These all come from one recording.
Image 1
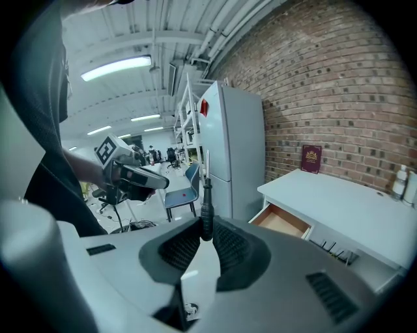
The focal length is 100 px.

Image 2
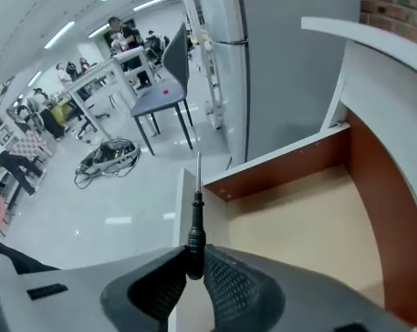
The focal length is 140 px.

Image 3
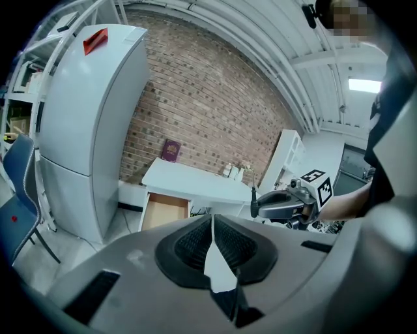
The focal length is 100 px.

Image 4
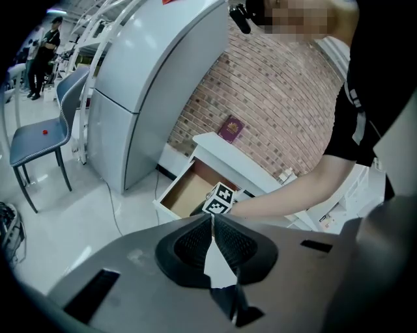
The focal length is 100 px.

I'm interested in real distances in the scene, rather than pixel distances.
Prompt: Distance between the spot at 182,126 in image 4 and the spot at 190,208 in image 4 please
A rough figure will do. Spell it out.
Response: Eighty-one centimetres

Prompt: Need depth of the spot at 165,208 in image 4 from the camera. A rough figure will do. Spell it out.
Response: Twenty-nine centimetres

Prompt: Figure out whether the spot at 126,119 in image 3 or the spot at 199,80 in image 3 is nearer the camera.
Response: The spot at 126,119 in image 3

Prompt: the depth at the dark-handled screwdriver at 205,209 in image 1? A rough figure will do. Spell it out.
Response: Eleven centimetres

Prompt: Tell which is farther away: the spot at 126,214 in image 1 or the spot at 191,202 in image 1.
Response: The spot at 126,214 in image 1

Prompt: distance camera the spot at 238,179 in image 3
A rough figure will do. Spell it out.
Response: One hundred forty centimetres

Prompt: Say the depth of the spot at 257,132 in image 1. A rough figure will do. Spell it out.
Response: Ninety centimetres

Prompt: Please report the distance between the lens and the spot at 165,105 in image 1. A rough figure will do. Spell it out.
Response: Three hundred fifty-one centimetres

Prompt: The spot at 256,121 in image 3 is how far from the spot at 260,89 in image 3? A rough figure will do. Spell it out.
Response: Fifty-five centimetres

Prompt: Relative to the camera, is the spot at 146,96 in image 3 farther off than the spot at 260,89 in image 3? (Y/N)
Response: N

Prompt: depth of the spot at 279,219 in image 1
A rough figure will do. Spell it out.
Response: Fifty-two centimetres

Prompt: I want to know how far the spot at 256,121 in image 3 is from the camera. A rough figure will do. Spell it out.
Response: One hundred thirty-six centimetres

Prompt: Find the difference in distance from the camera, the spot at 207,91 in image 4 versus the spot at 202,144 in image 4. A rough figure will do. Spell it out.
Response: Forty centimetres

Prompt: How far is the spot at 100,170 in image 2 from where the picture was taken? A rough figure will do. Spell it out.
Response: One hundred six centimetres

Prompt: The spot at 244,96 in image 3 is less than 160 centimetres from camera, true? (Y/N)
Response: Y

